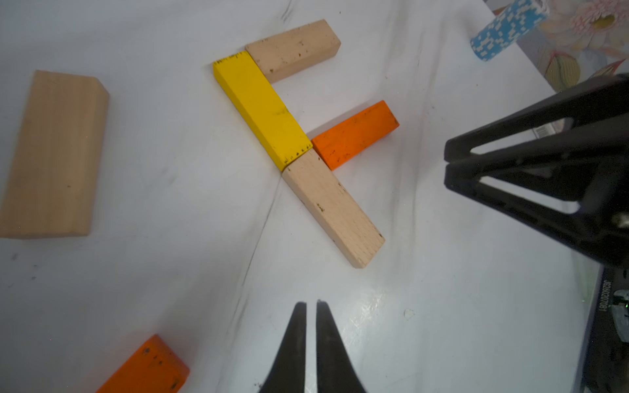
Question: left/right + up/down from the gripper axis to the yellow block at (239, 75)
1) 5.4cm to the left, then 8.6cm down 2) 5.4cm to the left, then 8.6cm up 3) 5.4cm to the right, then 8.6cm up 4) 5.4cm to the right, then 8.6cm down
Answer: 2

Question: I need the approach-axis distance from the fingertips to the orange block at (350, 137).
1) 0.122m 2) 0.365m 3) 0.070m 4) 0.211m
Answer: 1

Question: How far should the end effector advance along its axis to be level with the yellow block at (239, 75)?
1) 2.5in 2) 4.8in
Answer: 2

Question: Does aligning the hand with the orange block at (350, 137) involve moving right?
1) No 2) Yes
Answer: 2

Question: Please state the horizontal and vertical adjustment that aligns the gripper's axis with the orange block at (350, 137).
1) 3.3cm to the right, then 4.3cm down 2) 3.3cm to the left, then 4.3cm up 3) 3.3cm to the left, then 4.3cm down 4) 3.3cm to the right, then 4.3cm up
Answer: 4

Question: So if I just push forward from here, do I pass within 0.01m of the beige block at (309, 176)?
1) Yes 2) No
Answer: 2

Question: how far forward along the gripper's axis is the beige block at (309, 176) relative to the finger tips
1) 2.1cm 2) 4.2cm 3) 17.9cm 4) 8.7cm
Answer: 4

